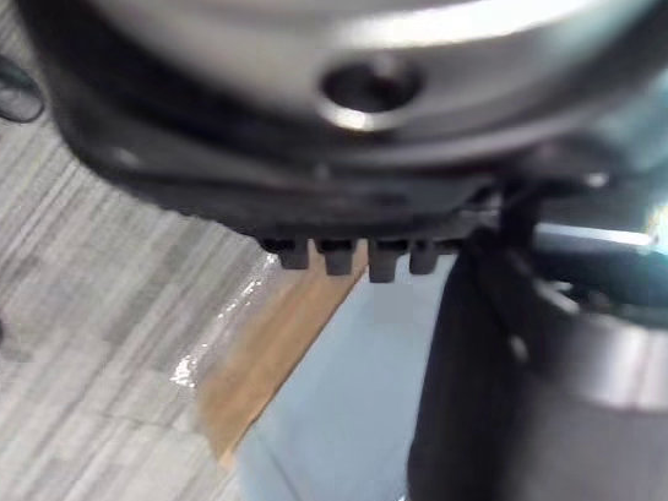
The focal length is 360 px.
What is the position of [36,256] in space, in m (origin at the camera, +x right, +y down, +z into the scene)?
(-0.447, 0.011, 0.571)

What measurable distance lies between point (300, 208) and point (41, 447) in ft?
2.90

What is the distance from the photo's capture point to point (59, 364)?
631mm

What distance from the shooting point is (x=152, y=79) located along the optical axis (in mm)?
49

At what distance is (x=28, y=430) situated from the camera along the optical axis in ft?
2.10

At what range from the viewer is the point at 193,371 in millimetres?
746

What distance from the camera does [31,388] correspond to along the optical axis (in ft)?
2.04

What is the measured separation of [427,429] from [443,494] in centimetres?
1.0

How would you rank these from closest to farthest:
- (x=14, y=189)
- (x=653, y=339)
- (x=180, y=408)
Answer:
(x=653, y=339) < (x=14, y=189) < (x=180, y=408)

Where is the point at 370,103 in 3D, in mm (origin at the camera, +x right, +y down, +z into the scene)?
(5, -18, 47)

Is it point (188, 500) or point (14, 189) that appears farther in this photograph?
point (188, 500)

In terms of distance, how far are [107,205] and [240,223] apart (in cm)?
61.9

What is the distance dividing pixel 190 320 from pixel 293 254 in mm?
677

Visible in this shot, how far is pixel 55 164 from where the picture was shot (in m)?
0.55

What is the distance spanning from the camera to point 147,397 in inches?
29.18

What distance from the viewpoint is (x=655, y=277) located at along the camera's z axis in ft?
0.14

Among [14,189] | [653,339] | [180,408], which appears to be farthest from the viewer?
[180,408]

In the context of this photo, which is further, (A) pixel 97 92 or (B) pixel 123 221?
(B) pixel 123 221

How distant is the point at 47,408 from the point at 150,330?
0.704 feet

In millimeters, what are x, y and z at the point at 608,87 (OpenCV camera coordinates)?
(32, -19, 42)

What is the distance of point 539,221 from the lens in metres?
0.05

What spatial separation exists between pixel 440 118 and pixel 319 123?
15 millimetres

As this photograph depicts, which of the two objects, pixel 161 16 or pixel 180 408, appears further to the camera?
pixel 180 408
